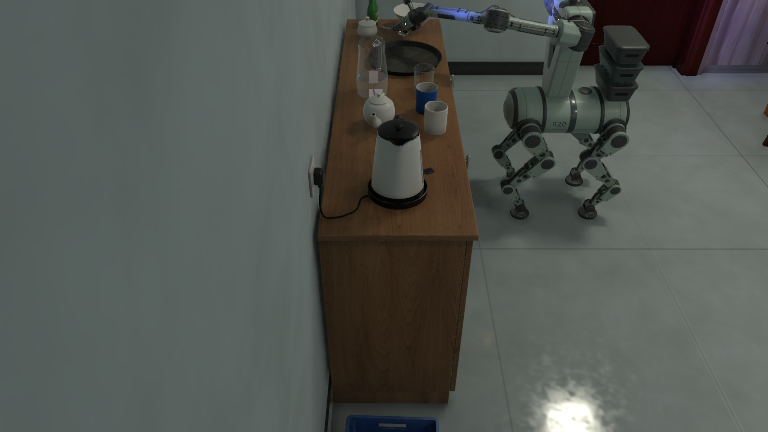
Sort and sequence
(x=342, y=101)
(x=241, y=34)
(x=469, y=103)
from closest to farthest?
(x=241, y=34), (x=342, y=101), (x=469, y=103)

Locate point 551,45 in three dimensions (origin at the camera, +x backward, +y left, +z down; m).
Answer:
(-2.674, -0.744, -0.757)

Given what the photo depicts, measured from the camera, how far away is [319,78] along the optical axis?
1854 millimetres

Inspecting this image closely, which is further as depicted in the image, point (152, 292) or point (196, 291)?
point (196, 291)

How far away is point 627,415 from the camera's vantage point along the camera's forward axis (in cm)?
215.7

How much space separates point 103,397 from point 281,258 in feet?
2.45

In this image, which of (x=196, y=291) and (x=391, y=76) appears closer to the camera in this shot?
(x=196, y=291)

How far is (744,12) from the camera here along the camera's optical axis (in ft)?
13.07

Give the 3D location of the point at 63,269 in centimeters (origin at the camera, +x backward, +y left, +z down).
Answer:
(-38.5, 20.5, 3.4)

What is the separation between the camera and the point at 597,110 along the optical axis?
2.71 meters

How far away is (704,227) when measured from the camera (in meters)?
2.97

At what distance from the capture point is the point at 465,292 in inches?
72.16

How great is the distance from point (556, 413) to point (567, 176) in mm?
1488

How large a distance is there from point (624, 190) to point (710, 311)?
861mm

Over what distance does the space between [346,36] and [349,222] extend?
52.50 inches

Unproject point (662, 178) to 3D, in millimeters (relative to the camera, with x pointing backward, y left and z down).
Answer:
(-3289, -1521, -205)

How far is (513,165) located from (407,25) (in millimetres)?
1145

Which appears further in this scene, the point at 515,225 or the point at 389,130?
the point at 515,225

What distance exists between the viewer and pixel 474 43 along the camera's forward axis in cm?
413.1

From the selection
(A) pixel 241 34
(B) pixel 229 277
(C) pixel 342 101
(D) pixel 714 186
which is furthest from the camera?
(D) pixel 714 186

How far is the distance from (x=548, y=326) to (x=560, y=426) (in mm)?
460

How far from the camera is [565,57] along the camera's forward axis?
8.334 feet

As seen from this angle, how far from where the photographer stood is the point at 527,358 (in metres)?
2.35
